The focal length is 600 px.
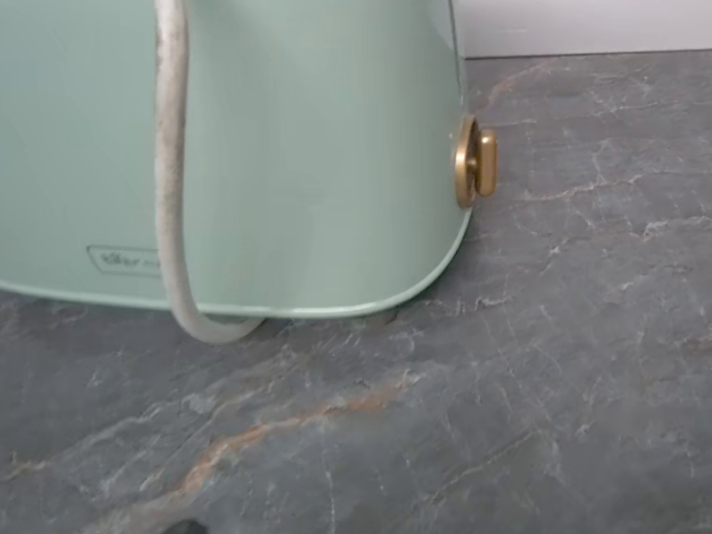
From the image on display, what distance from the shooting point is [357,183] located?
0.215 metres

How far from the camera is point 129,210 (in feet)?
0.809

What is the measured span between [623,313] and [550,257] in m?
0.045

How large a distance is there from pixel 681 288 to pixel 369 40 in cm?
17.5

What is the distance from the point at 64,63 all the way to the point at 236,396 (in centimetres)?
12.7

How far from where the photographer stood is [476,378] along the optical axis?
0.244 m

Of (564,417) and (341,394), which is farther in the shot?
(341,394)

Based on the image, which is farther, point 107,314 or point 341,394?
point 107,314

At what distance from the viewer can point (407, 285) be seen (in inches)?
9.83

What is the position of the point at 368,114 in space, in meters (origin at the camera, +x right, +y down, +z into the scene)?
(0.005, -0.047, 0.199)

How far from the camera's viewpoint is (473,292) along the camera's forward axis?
27.4 centimetres

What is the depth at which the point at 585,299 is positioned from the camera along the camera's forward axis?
0.258 m

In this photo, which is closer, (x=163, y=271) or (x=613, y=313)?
(x=163, y=271)

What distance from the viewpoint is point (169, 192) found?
0.589 ft

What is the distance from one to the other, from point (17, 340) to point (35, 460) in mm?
66

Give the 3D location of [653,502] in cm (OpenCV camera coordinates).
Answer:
(10.1, 7.5, 19.5)

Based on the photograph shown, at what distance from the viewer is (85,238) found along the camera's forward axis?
26.5cm

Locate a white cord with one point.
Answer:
[167, 79]
